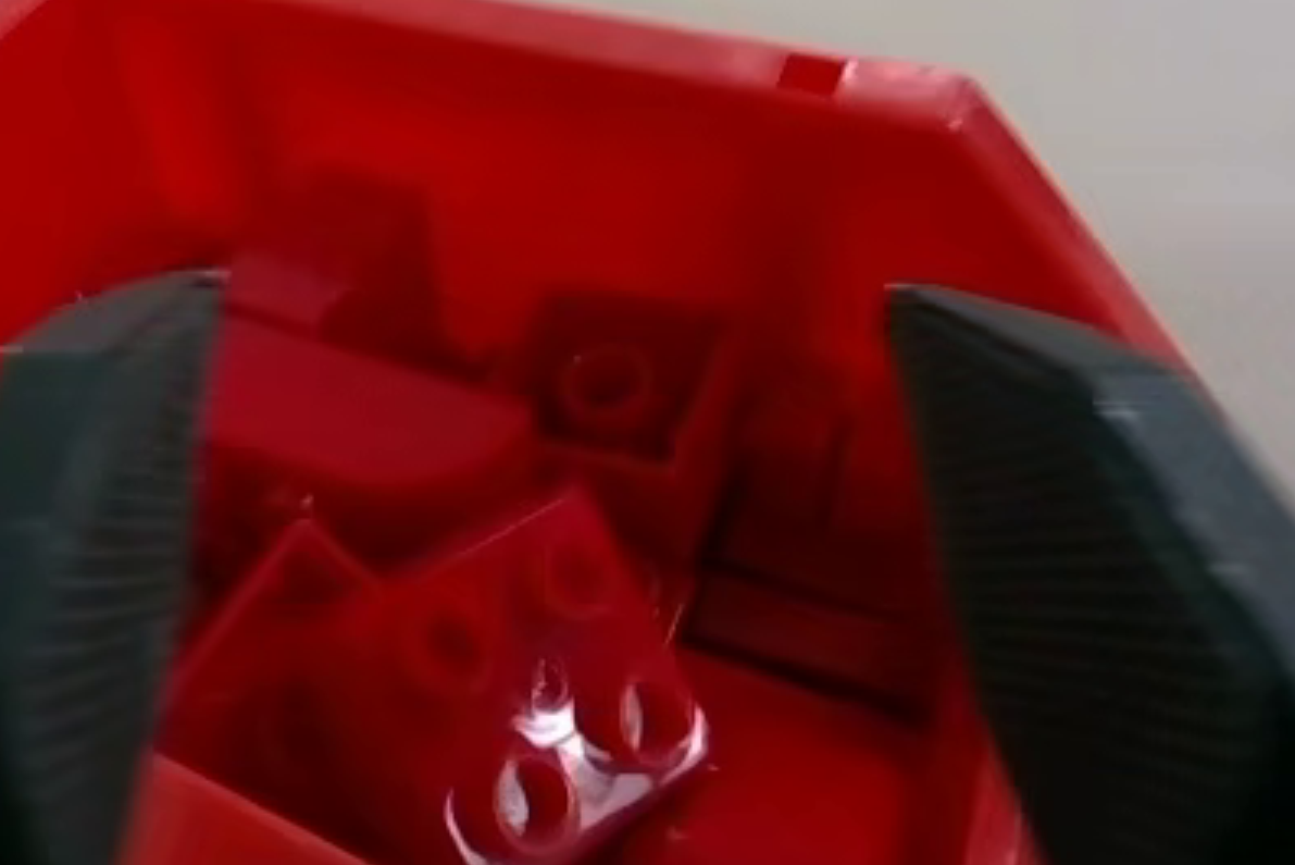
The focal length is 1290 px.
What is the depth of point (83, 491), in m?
0.069
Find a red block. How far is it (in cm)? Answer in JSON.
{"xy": [507, 709], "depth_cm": 14.2}
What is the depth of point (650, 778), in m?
0.142
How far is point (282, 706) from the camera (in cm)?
15.0
